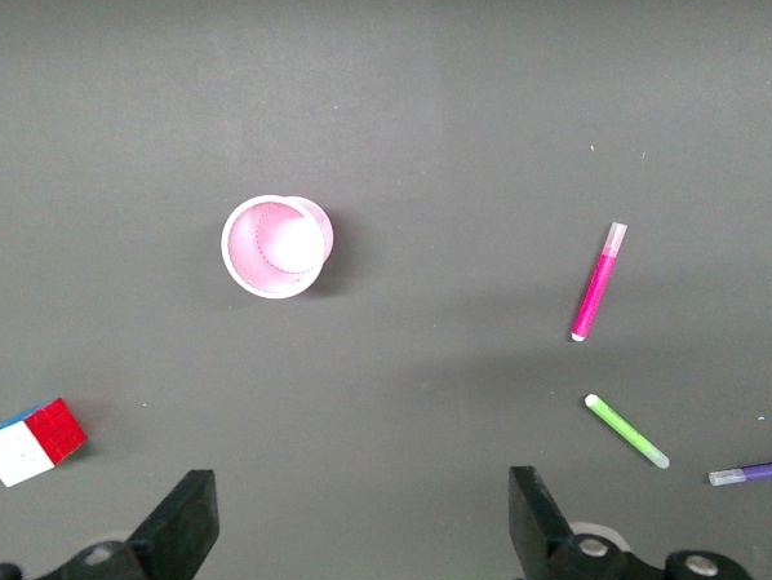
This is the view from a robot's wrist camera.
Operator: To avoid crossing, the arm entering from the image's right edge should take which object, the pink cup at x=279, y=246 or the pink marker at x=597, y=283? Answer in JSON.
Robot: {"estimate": "the pink marker"}
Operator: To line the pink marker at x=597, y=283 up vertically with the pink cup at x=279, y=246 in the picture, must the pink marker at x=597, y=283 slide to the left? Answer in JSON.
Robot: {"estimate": "yes"}
